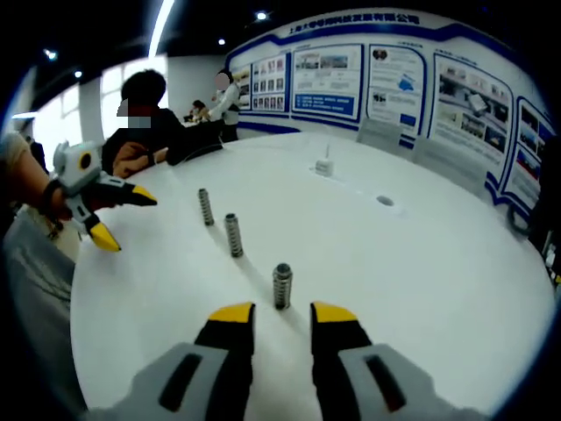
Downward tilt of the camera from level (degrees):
33 deg
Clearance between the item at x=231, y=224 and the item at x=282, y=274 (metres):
0.077 m
